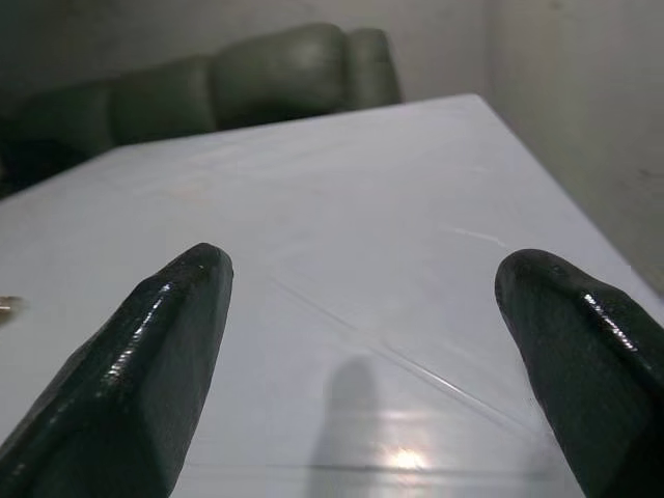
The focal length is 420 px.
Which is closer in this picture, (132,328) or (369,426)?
(132,328)

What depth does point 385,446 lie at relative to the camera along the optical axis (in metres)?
0.136

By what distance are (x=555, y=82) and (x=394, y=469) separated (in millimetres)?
869

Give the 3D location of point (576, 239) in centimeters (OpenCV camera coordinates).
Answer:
(13.1, -0.3, 22.5)

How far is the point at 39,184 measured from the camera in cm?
74.0

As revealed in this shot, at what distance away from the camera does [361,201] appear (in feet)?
1.128

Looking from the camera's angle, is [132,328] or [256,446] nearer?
[132,328]

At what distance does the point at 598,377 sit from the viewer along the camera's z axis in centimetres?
6.7

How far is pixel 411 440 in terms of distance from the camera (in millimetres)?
136

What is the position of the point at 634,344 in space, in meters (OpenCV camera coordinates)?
(0.045, 0.015, 0.062)

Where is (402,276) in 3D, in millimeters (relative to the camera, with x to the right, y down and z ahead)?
(37, 17, 224)

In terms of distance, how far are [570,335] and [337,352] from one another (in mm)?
118

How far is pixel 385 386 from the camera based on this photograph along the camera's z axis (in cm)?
15.8

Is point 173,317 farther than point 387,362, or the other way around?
point 387,362

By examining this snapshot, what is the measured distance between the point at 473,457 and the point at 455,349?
4.8 cm

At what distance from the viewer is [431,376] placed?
0.519 feet

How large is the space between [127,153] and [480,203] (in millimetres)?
767

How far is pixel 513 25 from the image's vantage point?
110.7cm

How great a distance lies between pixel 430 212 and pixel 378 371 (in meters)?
0.158

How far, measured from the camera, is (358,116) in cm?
76.1

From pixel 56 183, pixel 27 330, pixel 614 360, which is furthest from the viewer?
pixel 56 183

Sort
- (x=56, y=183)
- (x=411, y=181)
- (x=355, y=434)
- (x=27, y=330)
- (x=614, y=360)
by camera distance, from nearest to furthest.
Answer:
(x=614, y=360)
(x=355, y=434)
(x=27, y=330)
(x=411, y=181)
(x=56, y=183)

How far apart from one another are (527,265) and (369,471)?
0.082 meters
